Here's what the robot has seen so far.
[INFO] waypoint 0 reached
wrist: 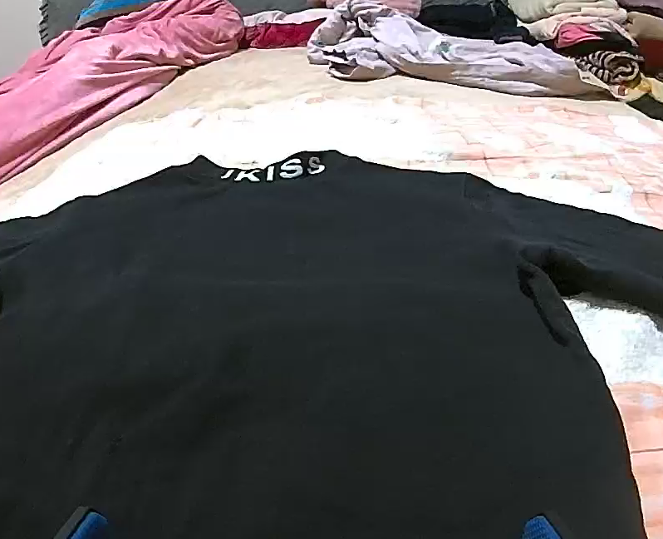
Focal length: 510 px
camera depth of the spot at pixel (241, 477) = 193 mm.
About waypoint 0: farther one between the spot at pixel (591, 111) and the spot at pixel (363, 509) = The spot at pixel (591, 111).
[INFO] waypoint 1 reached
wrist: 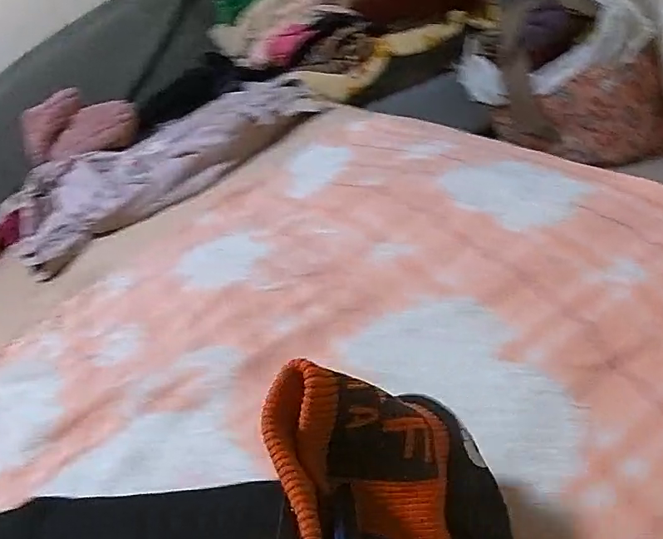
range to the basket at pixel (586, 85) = 1107 mm.
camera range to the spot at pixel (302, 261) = 416 mm.
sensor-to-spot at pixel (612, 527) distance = 151 mm.
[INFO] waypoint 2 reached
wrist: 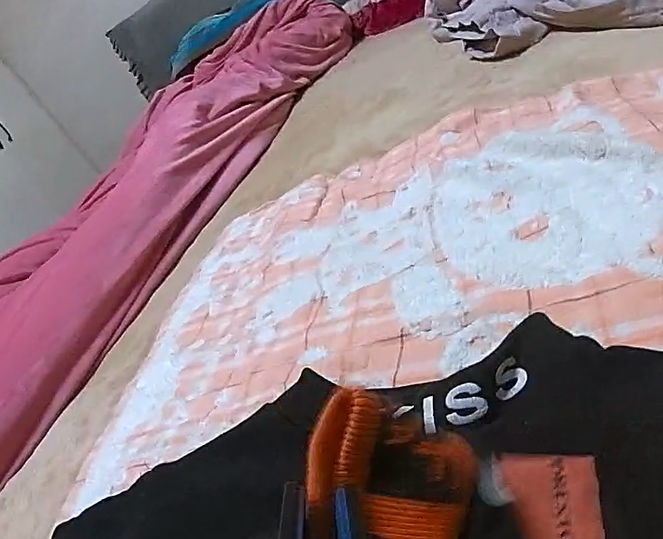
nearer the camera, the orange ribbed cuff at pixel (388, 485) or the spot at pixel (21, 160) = The orange ribbed cuff at pixel (388, 485).
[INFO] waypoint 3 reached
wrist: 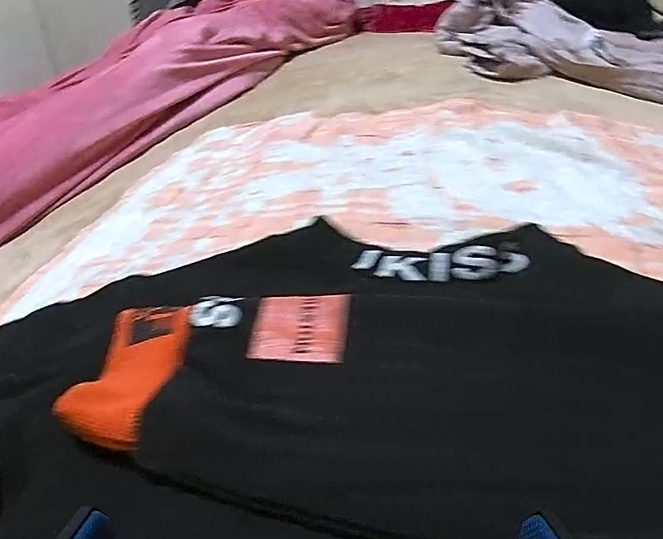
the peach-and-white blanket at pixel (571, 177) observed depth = 392 mm.
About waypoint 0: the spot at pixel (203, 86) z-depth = 1091 mm.
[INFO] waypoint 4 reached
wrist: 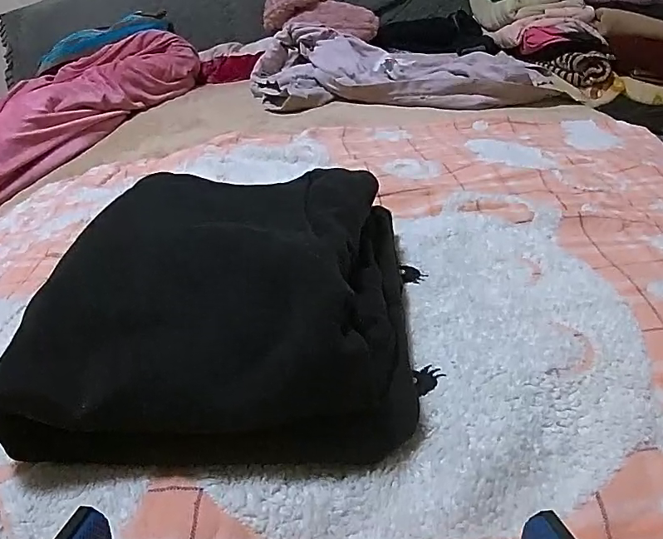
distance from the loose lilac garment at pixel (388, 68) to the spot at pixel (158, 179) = 787 mm.
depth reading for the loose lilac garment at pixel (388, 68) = 1026 mm.
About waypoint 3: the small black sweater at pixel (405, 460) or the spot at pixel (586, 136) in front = The small black sweater at pixel (405, 460).
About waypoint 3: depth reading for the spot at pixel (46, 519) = 170 mm.
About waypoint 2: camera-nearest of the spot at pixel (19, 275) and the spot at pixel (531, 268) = The spot at pixel (531, 268).
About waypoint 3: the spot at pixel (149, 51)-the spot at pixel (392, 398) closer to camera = The spot at pixel (392, 398).
